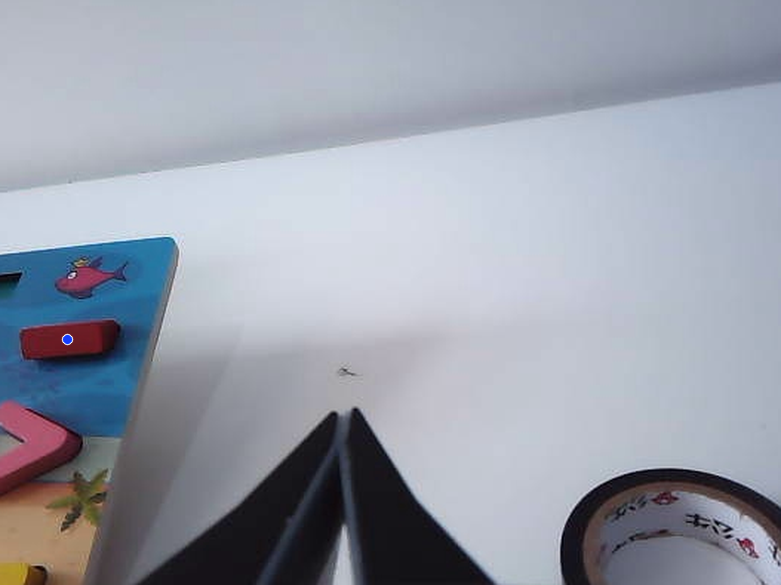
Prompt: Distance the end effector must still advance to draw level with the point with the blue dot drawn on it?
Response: approximately 10.7 cm

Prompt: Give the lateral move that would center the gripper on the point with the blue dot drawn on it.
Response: left 10.7 cm

